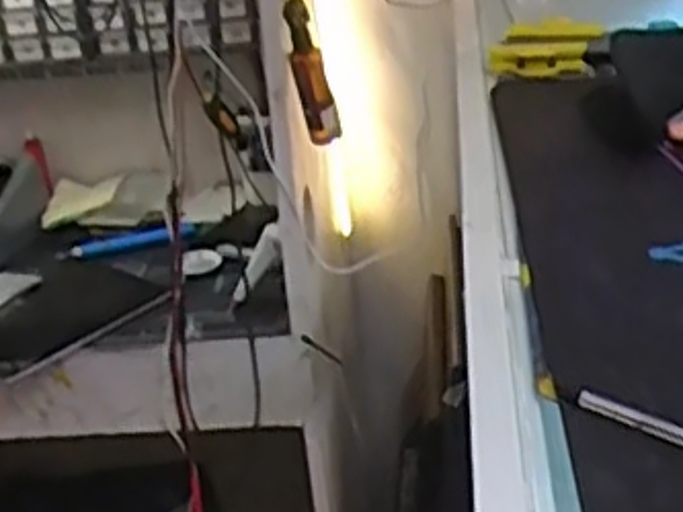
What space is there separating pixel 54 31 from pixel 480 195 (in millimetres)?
891

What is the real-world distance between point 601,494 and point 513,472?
0.162 ft

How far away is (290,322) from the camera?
130.4 centimetres

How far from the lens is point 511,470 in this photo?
1.867 feet

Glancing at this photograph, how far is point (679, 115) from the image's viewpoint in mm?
940

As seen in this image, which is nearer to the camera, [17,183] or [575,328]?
[575,328]

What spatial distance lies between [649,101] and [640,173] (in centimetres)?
9.0

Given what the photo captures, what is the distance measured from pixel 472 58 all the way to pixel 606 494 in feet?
2.591

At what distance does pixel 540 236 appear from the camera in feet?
2.670

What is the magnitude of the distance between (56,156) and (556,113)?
1032mm

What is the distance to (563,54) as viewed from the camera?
44.67 inches

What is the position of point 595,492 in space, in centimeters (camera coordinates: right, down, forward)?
(12.0, 11.2, 53.7)

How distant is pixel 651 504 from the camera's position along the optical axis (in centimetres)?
52.8

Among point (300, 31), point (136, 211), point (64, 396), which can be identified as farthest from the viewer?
point (136, 211)

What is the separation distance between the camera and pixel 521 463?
1.880 feet

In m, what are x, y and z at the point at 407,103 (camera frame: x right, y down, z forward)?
(0.103, -0.239, 1.780)

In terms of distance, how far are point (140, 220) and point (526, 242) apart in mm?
909

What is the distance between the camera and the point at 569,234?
81.3 centimetres

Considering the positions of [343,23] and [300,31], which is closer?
[300,31]

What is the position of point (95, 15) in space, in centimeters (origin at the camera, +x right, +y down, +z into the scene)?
(-32.6, -31.9, 151.5)

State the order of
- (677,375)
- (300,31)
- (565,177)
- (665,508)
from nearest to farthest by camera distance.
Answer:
(665,508), (677,375), (565,177), (300,31)

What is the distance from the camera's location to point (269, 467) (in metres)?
1.423

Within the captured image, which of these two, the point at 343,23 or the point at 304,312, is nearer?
the point at 304,312
